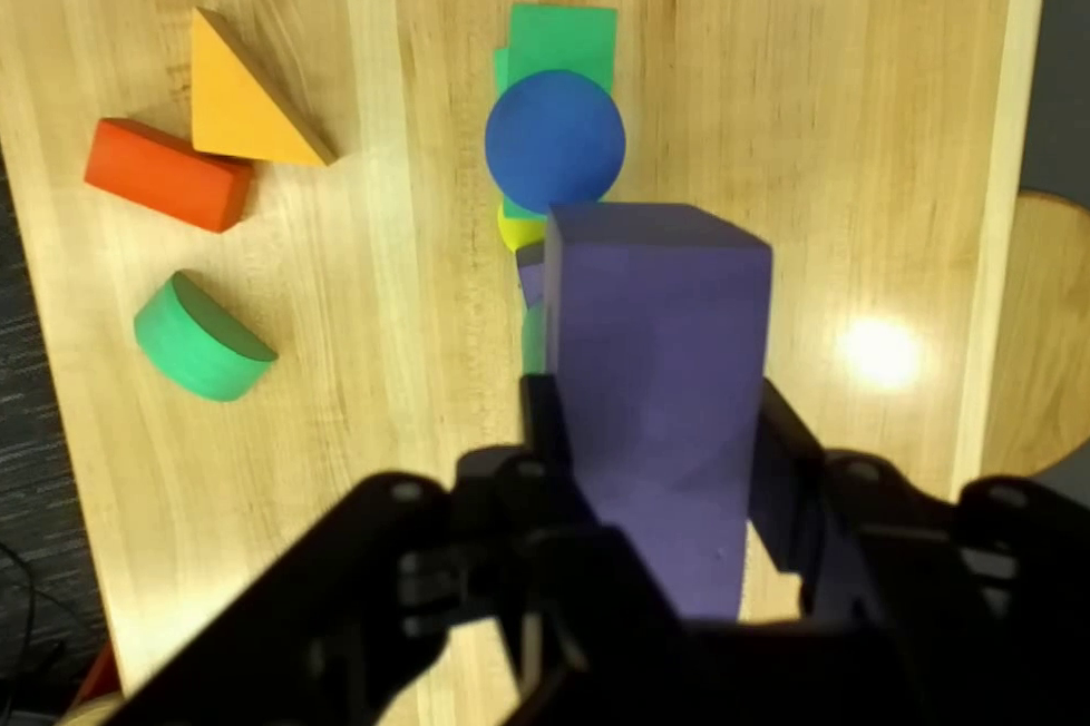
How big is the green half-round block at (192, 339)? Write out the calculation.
Physical size ≈ 7.6 cm
Endpoints: (148, 302), (249, 389)
Size in pixels = √((249 - 148)² + (389 - 302)²) = 133 px
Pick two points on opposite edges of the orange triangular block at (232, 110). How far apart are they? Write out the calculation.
Physical size ≈ 5.2 cm
Endpoints: (192, 143), (268, 82)
Size in pixels = √((268 - 192)² + (143 - 82)²) = 97 px
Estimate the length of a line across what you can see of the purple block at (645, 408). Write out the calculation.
Physical size ≈ 3.7 cm
Endpoints: (562, 404), (757, 415)
Size in pixels = √((757 - 562)² + (415 - 404)²) = 195 px
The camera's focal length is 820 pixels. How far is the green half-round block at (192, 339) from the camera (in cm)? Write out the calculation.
Distance = focal length × physical size / size in pixels = 820 × 7.6 / 133 = 46.9 cm
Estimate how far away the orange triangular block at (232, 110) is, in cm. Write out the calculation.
Distance = focal length × physical size / size in pixels = 820 × 5.2 / 97 = 44.0 cm
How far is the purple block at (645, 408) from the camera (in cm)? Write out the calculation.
Distance = focal length × physical size / size in pixels = 820 × 3.7 / 195 = 15.6 cm
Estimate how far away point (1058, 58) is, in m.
1.256
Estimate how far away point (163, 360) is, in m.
0.471
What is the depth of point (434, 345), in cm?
51.5
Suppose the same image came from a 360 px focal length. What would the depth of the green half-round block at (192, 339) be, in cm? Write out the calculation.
Distance = focal length × physical size / size in pixels = 360 × 7.6 / 133 = 20.6 cm
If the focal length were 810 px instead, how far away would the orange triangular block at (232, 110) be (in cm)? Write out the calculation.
Distance = focal length × physical size / size in pixels = 810 × 5.2 / 97 = 43.4 cm
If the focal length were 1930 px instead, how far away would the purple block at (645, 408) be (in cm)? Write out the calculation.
Distance = focal length × physical size / size in pixels = 1930 × 3.7 / 195 = 36.6 cm
